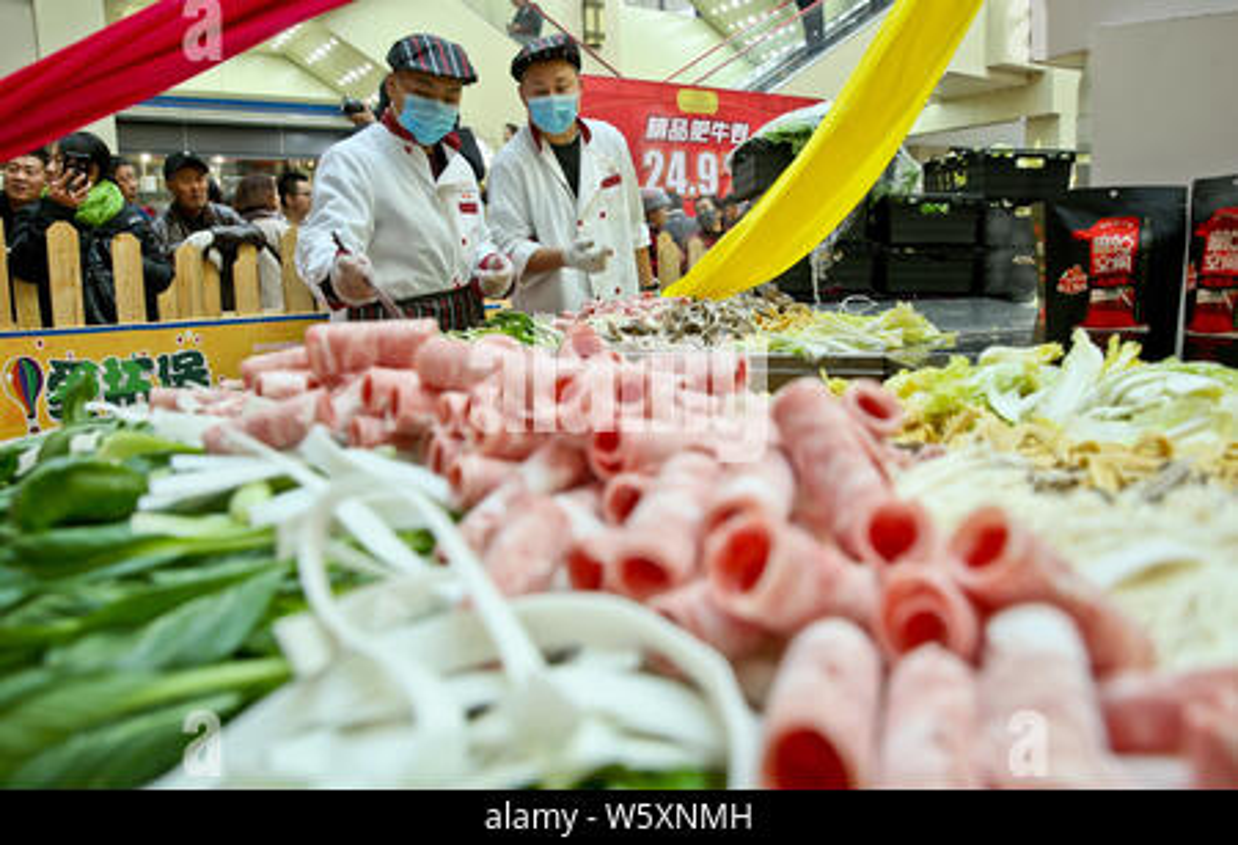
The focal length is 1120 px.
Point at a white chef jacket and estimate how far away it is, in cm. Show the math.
Pixel: (568, 216)
Edge pixels: (537, 133), (584, 304)
Size in the image = sqrt((584 - 537)^2 + (304 - 133)^2) = 177 px
True size ≈ 56.6 cm
Depth = focal length * true size / size in the image = 1120 * 56.6 / 177 = 358.1 cm
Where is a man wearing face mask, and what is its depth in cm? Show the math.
Pixel: (405, 205)
Edge pixels: (392, 315), (422, 37)
Size in the image = sqrt((422 - 392)^2 + (315 - 37)^2) = 280 px
True size ≈ 75.3 cm
Depth = focal length * true size / size in the image = 1120 * 75.3 / 280 = 301.2 cm
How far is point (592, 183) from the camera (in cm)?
357.8
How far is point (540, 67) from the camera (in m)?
3.269
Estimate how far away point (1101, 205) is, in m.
2.287
